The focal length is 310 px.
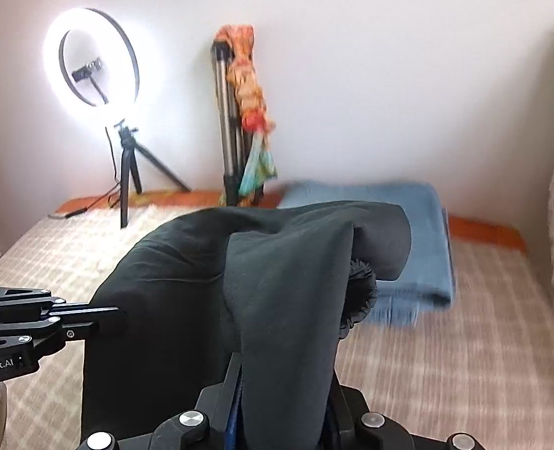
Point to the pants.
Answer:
(249, 284)

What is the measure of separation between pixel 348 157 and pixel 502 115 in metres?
0.268

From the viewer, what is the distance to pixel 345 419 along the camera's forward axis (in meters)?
0.069

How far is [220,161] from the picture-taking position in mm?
578

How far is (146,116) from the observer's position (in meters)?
0.569

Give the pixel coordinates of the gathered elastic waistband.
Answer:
(358,304)

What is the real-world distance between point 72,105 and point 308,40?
46.9cm

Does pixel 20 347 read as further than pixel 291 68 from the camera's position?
No

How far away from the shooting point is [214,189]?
61.9 centimetres

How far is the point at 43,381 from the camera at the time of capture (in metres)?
0.261

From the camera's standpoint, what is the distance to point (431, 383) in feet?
0.768

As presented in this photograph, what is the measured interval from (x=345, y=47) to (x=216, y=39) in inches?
7.51

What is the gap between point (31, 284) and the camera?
442 millimetres

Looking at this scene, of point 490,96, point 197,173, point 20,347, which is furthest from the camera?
point 197,173

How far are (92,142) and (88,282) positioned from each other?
423 mm

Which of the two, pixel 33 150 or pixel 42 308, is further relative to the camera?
pixel 33 150

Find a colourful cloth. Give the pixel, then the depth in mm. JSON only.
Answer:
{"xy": [244, 111], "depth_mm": 447}

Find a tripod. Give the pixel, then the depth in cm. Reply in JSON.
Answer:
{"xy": [126, 158], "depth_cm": 54.6}

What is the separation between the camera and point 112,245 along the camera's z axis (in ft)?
1.645

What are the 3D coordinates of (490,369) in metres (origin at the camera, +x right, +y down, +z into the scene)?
(0.216, 0.134, 0.229)

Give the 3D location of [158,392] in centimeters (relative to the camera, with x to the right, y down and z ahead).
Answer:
(-6.9, 9.2, 14.7)
